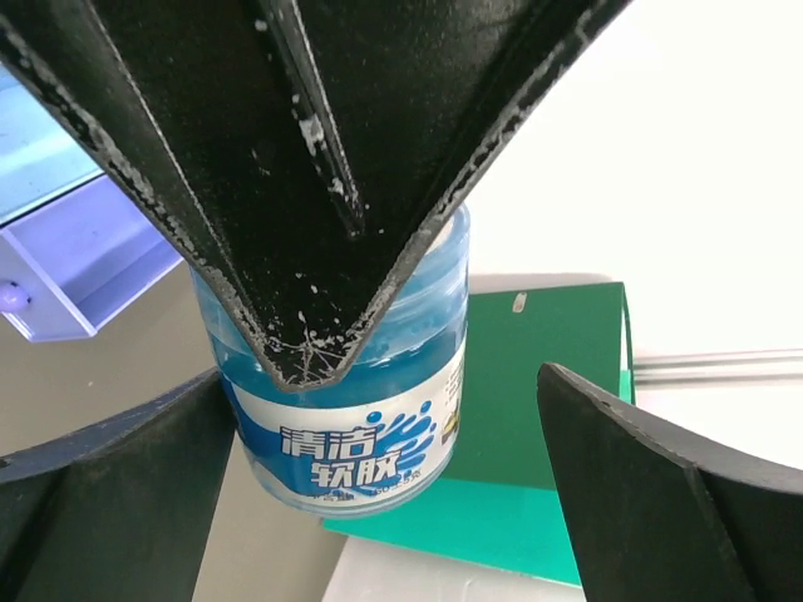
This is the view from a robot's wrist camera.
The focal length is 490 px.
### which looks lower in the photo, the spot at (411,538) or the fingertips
the spot at (411,538)

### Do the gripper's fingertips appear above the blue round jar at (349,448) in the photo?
yes

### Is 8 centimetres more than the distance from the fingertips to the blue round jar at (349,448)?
yes

